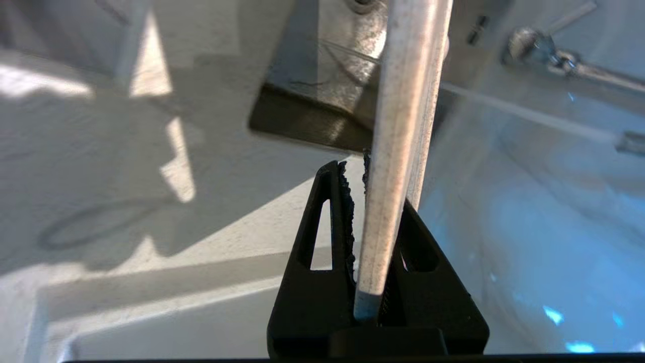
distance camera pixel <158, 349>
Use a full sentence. Looking through the camera, pixel <158, 349> is about 27.3 cm away.
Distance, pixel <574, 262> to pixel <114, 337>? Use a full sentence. The distance from pixel <574, 262> to pixel <114, 337> is 64.5 cm.
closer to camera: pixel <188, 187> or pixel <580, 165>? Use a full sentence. In the comparison between pixel <188, 187> and pixel <580, 165>, the closer to the camera is pixel <188, 187>.
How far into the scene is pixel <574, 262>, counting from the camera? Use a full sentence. The estimated depth of pixel <574, 262> from the camera is 52.5 cm.
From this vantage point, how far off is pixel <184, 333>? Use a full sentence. Looking through the camera, pixel <184, 333> is about 29.3 cm away.
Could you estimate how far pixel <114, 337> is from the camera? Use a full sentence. The camera sees pixel <114, 337> at a depth of 26.7 cm.
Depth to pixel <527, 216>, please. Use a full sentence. The distance between the lens and pixel <527, 216> is 56.5 cm.
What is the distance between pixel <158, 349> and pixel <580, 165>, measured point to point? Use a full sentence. The estimated distance from pixel <580, 165> to pixel <158, 349> is 64.9 cm.
